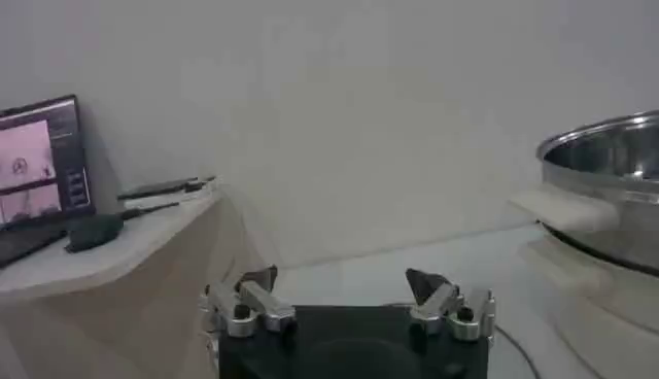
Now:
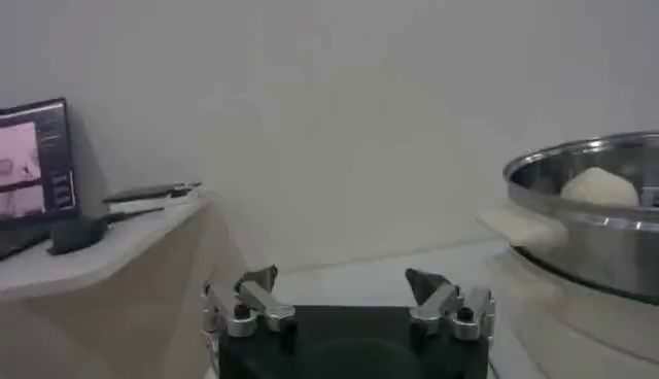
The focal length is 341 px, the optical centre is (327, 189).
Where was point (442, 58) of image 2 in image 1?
[460, 36]
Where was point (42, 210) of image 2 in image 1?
[58, 209]
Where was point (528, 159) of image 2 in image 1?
[562, 138]
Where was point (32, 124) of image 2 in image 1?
[44, 122]
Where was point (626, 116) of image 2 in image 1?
out of view
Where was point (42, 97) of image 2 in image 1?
[53, 95]
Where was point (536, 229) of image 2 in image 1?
[580, 211]
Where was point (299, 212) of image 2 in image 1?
[315, 203]
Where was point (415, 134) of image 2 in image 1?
[433, 118]
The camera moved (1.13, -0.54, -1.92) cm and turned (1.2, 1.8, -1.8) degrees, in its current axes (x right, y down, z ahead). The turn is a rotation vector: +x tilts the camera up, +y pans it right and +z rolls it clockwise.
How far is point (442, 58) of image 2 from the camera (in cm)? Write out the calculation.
In image 1: (460, 36)
Lens distortion: small
With the camera's turn undone = (460, 36) rotated by (-1.2, -1.8, 1.8) degrees = (451, 50)
Disparity in x = 451 - 442 = 9 px, too small to triangulate
Depth by eye ≈ 62.7 cm
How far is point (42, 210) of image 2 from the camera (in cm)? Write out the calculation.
In image 1: (58, 209)
Lens distortion: small
With the camera's turn undone = (58, 209) rotated by (-1.2, -1.8, 1.8) degrees = (39, 208)
Disparity in x = 39 - 42 = -3 px, too small to triangulate
Depth by eye ≈ 68.1 cm
